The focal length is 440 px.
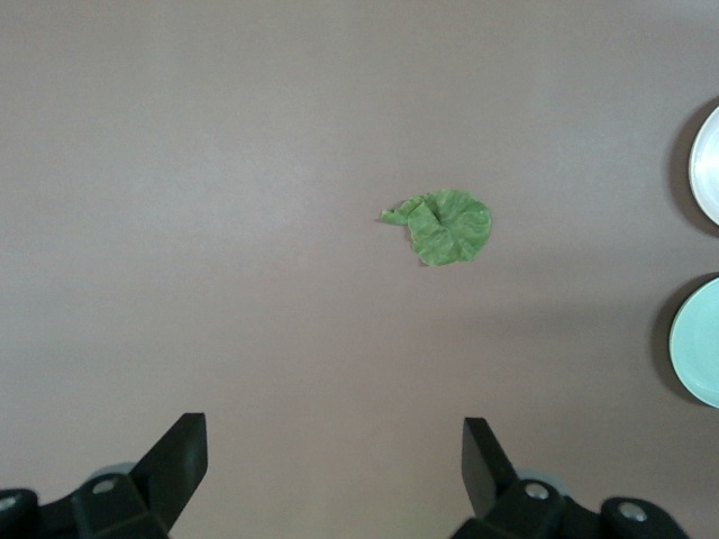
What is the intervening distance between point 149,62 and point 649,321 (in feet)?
2.607

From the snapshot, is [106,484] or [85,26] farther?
[85,26]

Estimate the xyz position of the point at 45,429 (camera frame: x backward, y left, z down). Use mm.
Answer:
(-679, 500, 244)

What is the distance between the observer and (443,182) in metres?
0.605

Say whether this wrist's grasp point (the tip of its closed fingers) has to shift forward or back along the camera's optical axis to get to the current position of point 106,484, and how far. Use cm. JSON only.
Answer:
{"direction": "back", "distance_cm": 5.9}

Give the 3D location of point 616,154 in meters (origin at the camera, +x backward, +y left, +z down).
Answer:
(-0.589, -0.346, -0.164)

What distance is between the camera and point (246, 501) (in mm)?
677

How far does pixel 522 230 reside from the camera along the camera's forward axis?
60.8cm

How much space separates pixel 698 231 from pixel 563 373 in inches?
10.56

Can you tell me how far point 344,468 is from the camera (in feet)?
2.173

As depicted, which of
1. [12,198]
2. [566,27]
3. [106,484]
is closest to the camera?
[106,484]

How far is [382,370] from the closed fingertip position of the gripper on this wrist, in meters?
0.485

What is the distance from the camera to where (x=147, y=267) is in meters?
0.639

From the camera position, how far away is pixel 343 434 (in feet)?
2.151

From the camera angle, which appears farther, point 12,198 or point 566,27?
point 12,198

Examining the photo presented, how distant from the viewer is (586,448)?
64.0 centimetres

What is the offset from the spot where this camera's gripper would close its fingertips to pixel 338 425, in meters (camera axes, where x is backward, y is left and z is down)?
(-0.490, 0.026, 0.165)

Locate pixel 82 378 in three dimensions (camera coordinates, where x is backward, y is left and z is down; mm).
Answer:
(-665, 432, 161)

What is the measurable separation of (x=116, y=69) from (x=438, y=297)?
1.829 feet

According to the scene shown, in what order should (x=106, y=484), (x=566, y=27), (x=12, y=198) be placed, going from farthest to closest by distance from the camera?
(x=12, y=198), (x=566, y=27), (x=106, y=484)

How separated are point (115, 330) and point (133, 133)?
29.3cm

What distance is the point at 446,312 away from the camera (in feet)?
2.056

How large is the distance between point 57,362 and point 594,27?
90.9 centimetres

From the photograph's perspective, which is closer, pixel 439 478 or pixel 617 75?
pixel 617 75

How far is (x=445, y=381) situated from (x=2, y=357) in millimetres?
679

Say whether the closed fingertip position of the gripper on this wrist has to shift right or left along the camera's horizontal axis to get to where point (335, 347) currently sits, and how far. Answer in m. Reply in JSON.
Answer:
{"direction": "left", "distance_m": 0.030}

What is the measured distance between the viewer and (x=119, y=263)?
0.640m
